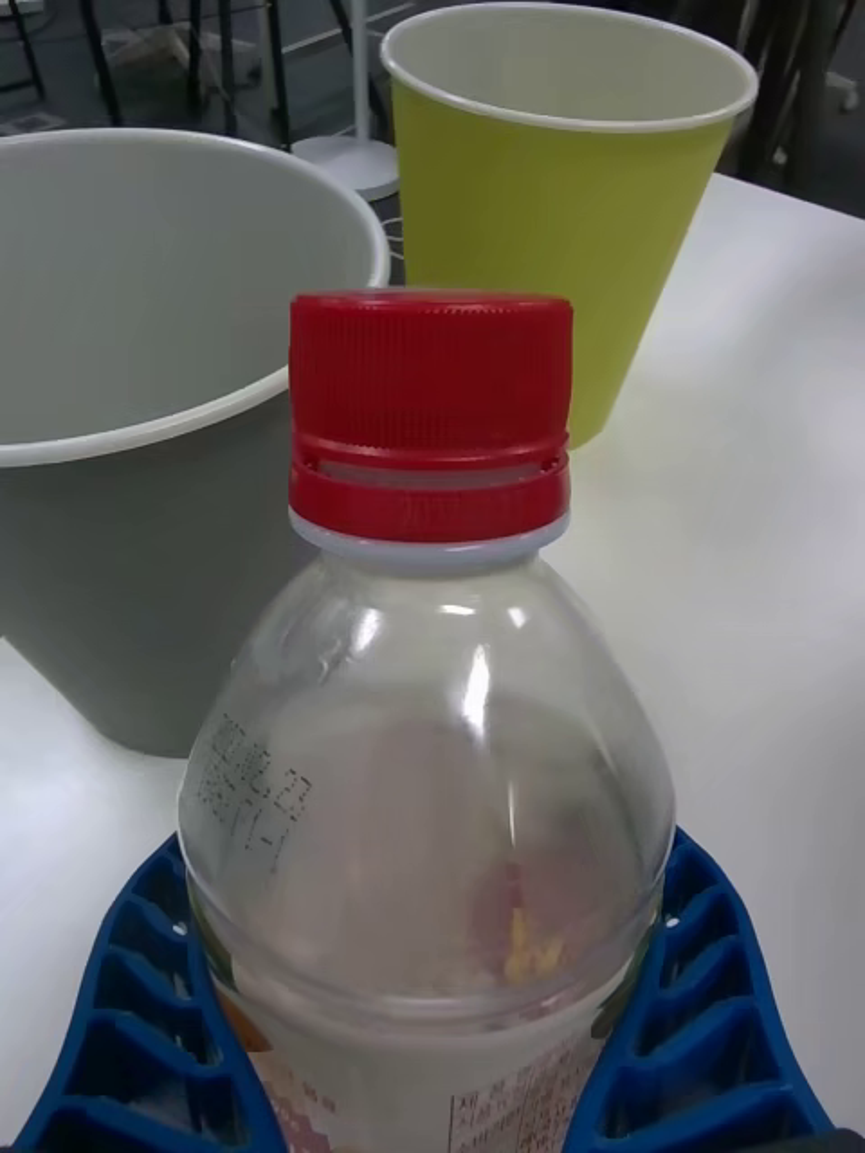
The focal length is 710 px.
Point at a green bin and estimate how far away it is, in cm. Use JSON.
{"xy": [561, 200], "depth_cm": 36.3}
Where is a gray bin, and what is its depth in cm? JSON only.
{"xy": [146, 453], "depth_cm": 19.1}
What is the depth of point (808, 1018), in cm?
30.3
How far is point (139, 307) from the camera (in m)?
0.342
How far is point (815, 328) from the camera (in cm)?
65.9
